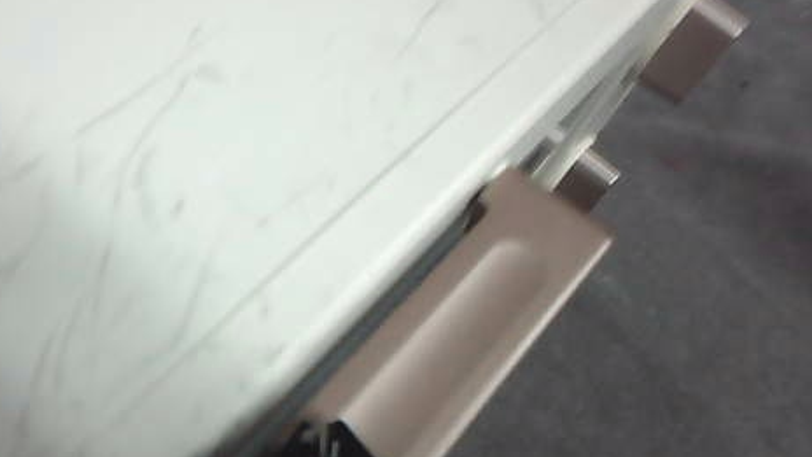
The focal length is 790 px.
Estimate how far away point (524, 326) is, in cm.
14.8
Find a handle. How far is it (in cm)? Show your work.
Location: (485, 328)
Edge pixels: (415, 292), (512, 368)
Apparent size = √((512 - 415)² + (368 - 292)²) = 123 px
Physical size ≈ 2.2 cm
Distance = focal length × physical size / apparent size = 790 × 2.2 / 123 = 14.1 cm
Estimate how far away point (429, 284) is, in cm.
15.1
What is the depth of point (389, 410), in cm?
13.6
